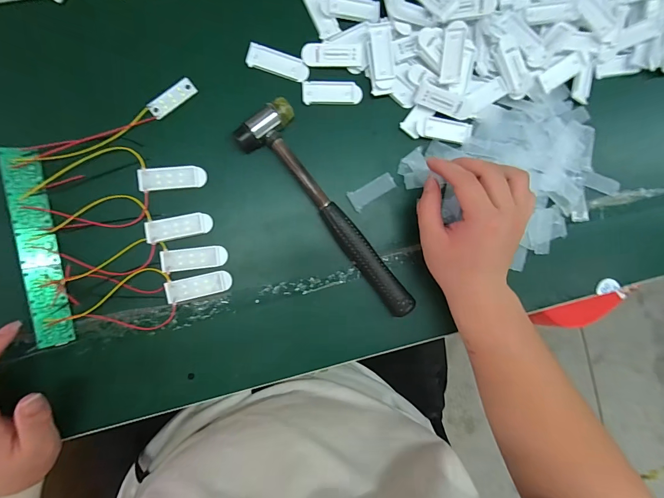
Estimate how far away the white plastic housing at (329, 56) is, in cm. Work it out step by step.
Opposite edges: (301, 54), (363, 56)
Real span across the view ≈ 6.1 cm
Apparent span = √((363 − 301)² + (56 − 54)²) = 62 px
Focal length ≈ 340 px
Distance from the camera = focal length × real span / apparent span = 340 × 6.1 / 62 = 33.5 cm
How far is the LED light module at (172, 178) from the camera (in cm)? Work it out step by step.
Opposite edges: (137, 181), (207, 176)
Real span across the view ≈ 6.6 cm
Apparent span = √((207 − 137)² + (181 − 176)²) = 70 px
Distance from the camera = focal length × real span / apparent span = 340 × 6.6 / 70 = 32.1 cm
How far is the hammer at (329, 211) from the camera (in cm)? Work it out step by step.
Opposite edges: (264, 105), (399, 317)
Real span across the view ≈ 24.3 cm
Apparent span = √((399 − 264)² + (317 − 105)²) = 251 px
Distance from the camera = focal length × real span / apparent span = 340 × 24.3 / 251 = 32.9 cm
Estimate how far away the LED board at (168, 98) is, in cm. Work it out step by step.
Opposite edges: (151, 114), (193, 83)
Real span across the view ≈ 4.9 cm
Apparent span = √((193 − 151)² + (114 − 83)²) = 52 px
Distance from the camera = focal length × real span / apparent span = 340 × 4.9 / 52 = 32.0 cm
